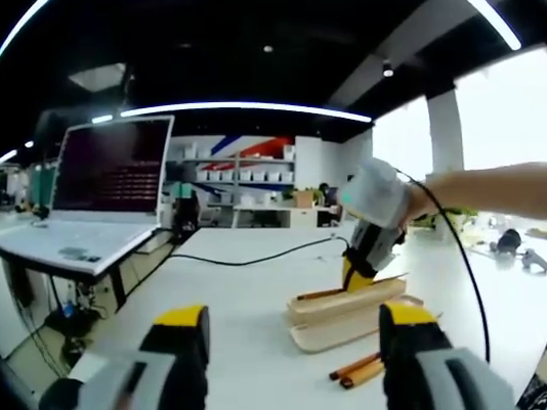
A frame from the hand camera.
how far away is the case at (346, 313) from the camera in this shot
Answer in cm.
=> 28.2 cm
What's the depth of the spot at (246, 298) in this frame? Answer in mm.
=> 357 mm
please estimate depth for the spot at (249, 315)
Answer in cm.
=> 29.7 cm
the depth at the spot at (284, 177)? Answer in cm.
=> 507.9 cm
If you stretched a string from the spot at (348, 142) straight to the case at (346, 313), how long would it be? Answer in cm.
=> 544.1 cm
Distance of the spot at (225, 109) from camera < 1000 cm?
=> yes
